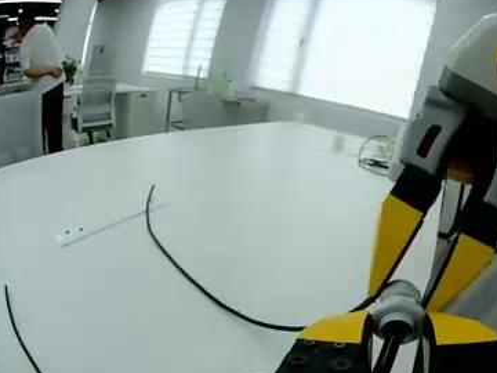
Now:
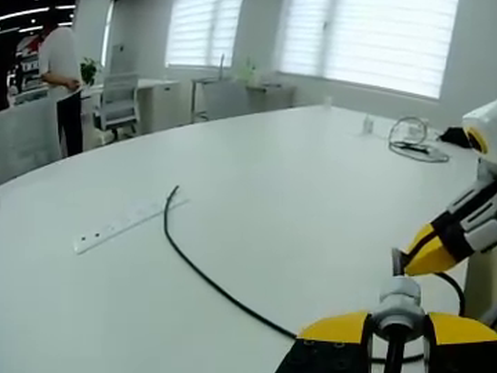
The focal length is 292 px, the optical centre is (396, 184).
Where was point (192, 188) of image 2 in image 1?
[171, 192]
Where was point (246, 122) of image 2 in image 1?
[221, 133]
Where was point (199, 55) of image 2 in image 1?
[177, 64]
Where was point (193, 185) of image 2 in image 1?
[172, 189]
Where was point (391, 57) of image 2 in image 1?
[364, 76]
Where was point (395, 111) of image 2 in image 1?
[365, 129]
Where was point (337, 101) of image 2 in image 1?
[309, 118]
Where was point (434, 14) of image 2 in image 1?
[408, 36]
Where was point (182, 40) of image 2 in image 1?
[161, 48]
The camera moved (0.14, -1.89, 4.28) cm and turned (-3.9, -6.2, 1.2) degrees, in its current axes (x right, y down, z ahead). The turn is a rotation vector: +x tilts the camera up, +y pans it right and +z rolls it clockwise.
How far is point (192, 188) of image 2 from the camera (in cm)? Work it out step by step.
Match in image 1: (171, 192)
Lens distortion: too large to triangulate
Estimated depth ≈ 56.7 cm
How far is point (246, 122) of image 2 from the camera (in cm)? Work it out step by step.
Match in image 1: (221, 133)
Lens distortion: too large to triangulate
Estimated depth ≈ 124.6 cm
